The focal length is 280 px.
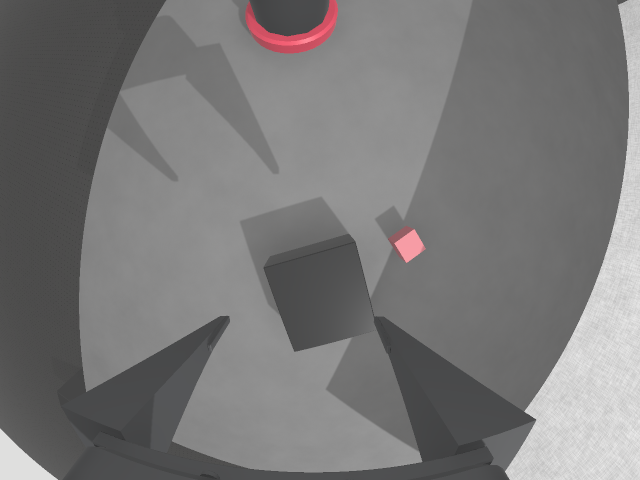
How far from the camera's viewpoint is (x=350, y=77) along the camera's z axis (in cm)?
23.5

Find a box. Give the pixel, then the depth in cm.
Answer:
[321,292], 23.0 cm

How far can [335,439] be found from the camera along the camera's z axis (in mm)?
313

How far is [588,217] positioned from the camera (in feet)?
0.885

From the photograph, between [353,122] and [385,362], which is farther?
[385,362]

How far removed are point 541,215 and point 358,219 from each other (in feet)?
0.769

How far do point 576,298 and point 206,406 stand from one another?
55.1cm

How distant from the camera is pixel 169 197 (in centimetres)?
25.0

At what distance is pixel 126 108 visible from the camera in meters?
0.230

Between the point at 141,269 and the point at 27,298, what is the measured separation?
1880 mm

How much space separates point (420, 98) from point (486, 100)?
83 millimetres

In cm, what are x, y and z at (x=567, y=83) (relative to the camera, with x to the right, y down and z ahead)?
(34.2, -21.6, 23.4)

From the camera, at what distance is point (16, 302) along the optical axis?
1057mm

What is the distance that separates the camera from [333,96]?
9.39 inches

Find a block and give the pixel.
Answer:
(406,243)

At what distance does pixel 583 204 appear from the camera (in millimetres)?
266

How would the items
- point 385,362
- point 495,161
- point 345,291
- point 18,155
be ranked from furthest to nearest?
point 18,155 > point 385,362 > point 495,161 > point 345,291

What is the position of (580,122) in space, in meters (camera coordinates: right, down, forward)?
(0.364, -0.164, 0.245)
